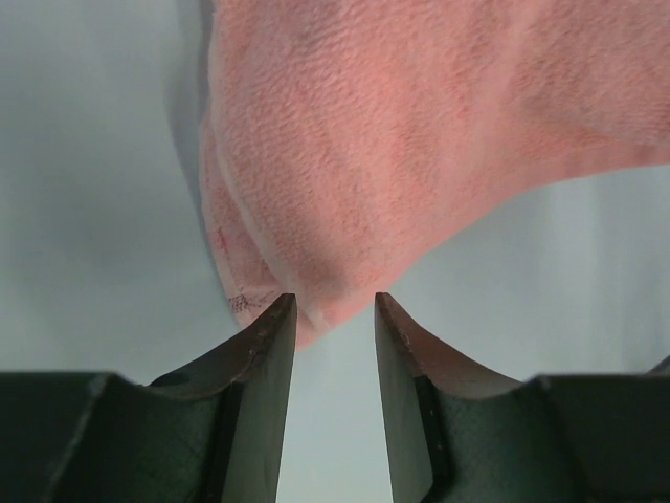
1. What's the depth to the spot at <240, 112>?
12.5 cm.
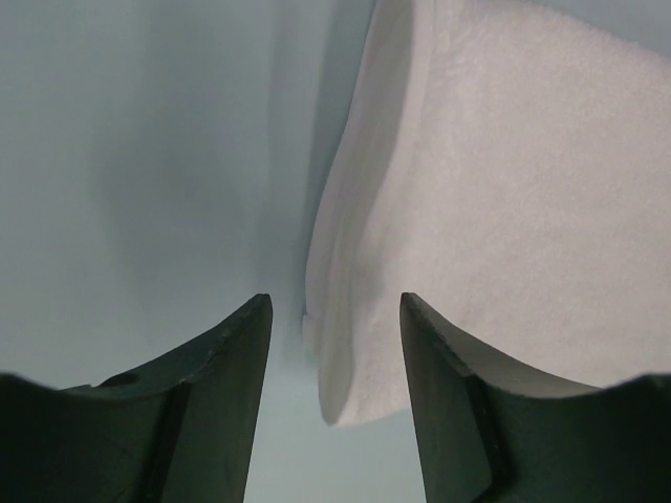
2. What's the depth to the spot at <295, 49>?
16.4 cm.
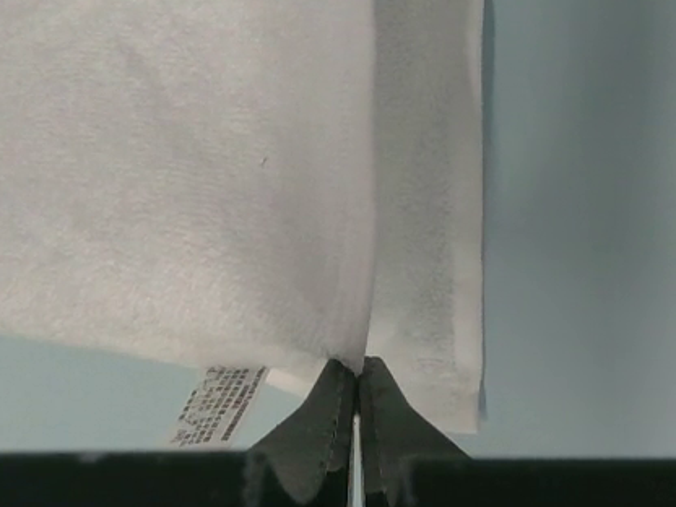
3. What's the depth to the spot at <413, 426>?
10.1 cm.
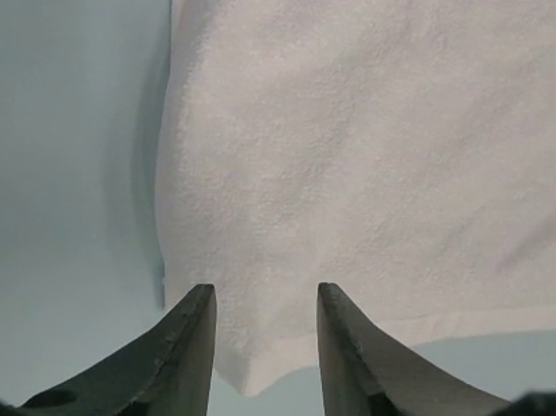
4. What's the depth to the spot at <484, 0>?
23.8 cm.
